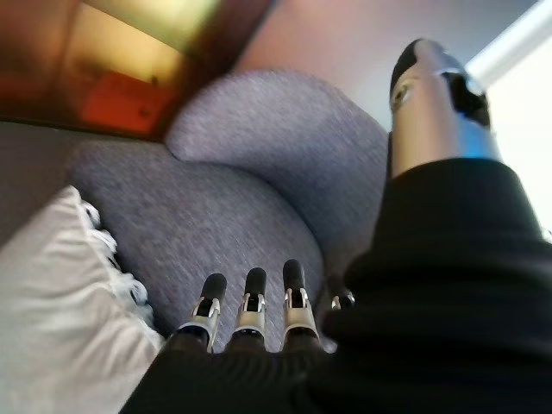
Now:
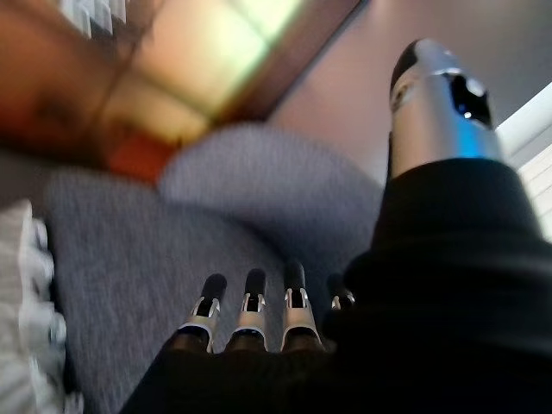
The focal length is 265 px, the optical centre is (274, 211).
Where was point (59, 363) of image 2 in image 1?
[149, 316]
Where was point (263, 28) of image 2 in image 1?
out of view
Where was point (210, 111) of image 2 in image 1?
[184, 43]
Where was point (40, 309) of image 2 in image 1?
[123, 280]
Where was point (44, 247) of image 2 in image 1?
[100, 227]
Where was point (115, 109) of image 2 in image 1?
[79, 51]
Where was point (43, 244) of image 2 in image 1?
[98, 224]
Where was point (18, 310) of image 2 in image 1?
[110, 286]
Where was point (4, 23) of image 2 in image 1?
out of view
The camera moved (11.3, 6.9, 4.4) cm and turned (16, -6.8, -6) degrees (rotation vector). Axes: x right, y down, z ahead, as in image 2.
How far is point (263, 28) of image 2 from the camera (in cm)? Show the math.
In image 1: out of view, so can't triangulate
Estimated depth ≈ 98.8 cm
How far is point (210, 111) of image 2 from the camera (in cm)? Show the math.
In image 1: (184, 43)
Lens distortion: small
With the camera's turn undone = (184, 43) rotated by (-16, 6.8, 6) degrees = (238, 131)
Disparity in x = 238 - 210 = 28 px
Pixels from centre = 238 - 274 = -36 px
Depth = (focal length × move right - pixels from centre × move ahead) / disparity = (265 × 11.3 - (-36) × 4.4) / 28 = (2994.5 - (-158.4)) / 28 = 3152.9 / 28 = 112.6 cm
